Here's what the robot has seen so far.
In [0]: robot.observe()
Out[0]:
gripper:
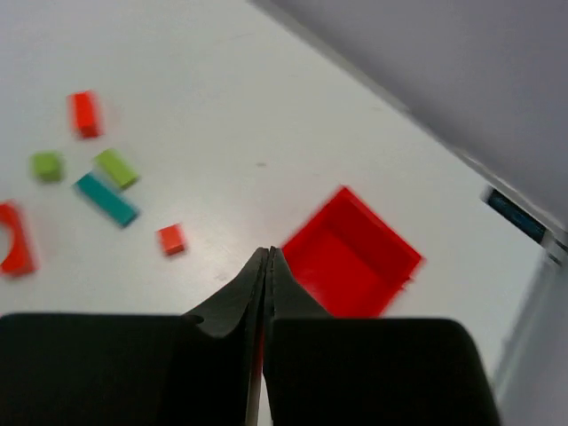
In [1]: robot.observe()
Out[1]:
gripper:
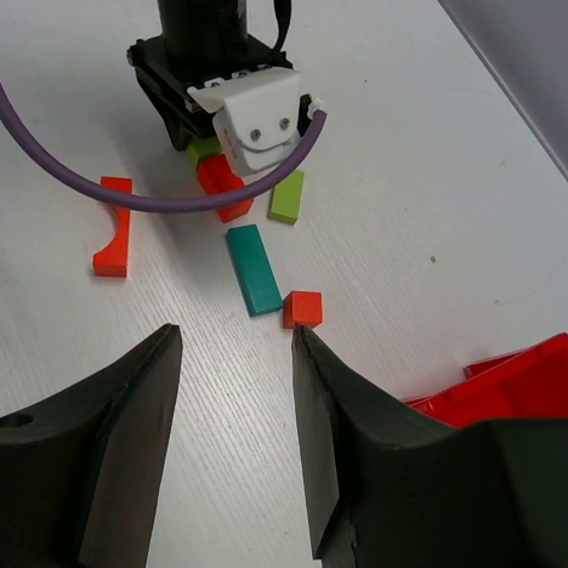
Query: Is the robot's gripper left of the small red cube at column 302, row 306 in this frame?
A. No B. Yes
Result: B
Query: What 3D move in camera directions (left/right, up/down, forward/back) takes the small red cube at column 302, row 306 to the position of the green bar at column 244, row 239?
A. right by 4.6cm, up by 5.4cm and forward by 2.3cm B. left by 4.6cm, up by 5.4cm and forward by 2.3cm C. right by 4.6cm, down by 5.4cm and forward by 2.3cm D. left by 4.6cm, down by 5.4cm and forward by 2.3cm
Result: B
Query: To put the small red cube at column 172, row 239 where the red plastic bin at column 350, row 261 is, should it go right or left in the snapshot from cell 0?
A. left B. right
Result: B
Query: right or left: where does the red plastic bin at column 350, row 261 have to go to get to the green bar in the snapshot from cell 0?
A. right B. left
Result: B
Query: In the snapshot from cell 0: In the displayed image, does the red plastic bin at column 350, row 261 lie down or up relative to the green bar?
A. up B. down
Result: B
